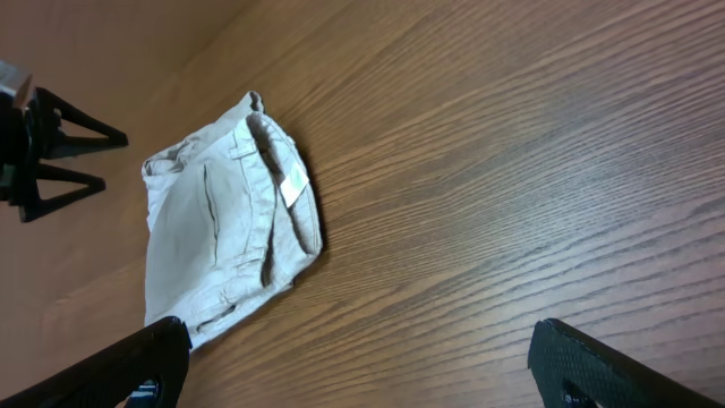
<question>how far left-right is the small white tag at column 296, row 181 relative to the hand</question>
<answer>Left: 3.1 inches</answer>
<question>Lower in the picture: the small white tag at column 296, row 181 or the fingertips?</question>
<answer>The fingertips</answer>
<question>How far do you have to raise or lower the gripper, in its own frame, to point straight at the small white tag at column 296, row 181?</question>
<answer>Down: 3.6 inches</answer>
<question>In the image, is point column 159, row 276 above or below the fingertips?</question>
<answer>Above</answer>
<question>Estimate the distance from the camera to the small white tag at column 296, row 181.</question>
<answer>17.5 inches</answer>
